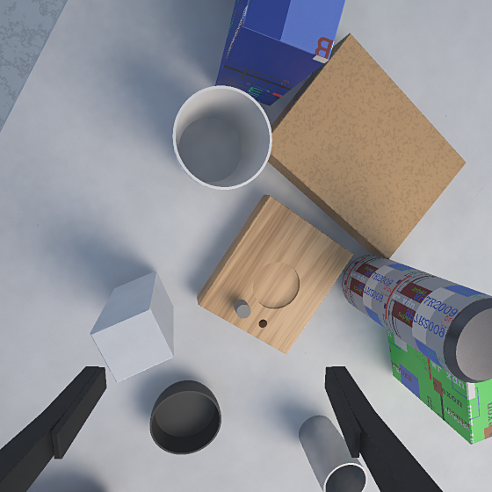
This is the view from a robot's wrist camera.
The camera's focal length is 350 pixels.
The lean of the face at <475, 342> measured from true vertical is 90°.
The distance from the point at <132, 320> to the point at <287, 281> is 0.139 m.
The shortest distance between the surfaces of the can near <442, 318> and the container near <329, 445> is 0.114 m.
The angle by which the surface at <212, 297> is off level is 0°.
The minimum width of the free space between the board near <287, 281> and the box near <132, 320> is 0.021 m.
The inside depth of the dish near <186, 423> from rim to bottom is 0.017 m.
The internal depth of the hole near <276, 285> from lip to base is 0.003 m.
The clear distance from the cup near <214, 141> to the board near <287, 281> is 0.030 m.
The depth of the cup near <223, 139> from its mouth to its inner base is 0.076 m.
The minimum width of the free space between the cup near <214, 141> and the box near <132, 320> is 0.078 m.
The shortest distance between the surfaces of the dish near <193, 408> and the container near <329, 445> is 0.087 m.
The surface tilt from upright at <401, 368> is 0°.
